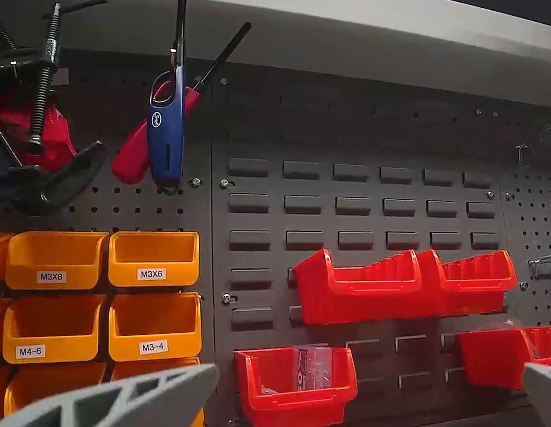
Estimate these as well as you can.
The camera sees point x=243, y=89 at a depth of 68.8cm.
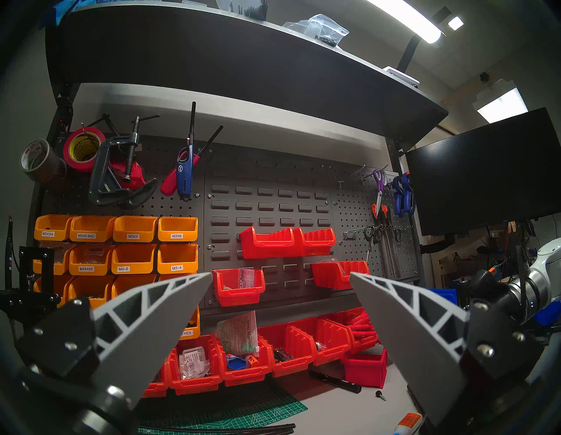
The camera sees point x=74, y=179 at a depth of 49.2cm.
